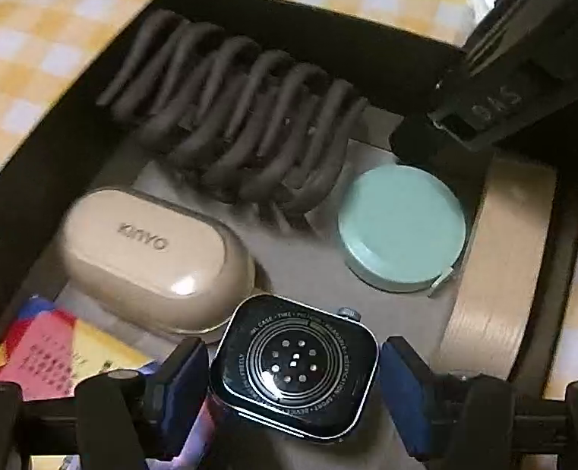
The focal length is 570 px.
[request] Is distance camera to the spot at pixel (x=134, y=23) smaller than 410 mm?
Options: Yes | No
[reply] Yes
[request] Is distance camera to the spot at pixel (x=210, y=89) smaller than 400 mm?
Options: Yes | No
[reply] Yes
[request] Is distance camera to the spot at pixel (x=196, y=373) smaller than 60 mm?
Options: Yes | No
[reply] No
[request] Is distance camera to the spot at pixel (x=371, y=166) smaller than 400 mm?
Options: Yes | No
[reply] Yes
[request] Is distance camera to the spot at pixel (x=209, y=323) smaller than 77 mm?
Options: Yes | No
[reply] No
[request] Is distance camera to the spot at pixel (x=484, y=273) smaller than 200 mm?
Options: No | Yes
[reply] Yes
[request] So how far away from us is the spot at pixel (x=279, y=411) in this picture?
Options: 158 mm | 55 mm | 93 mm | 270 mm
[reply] 158 mm
